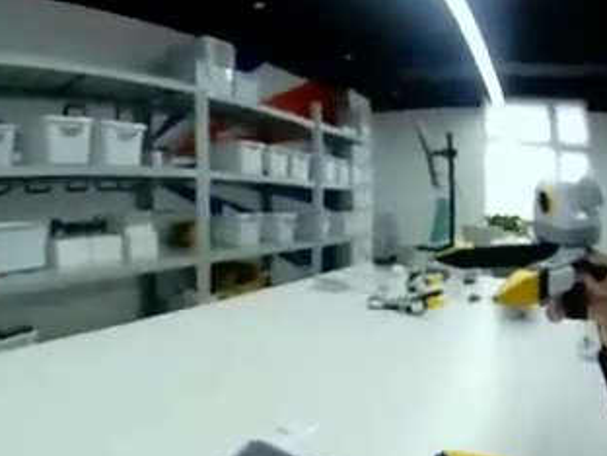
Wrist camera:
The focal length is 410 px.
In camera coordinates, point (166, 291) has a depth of 311.5 centimeters.
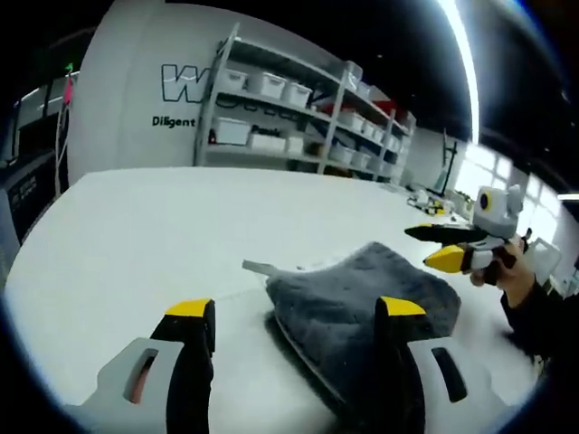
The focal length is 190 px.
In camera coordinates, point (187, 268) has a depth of 20.2 centimeters.
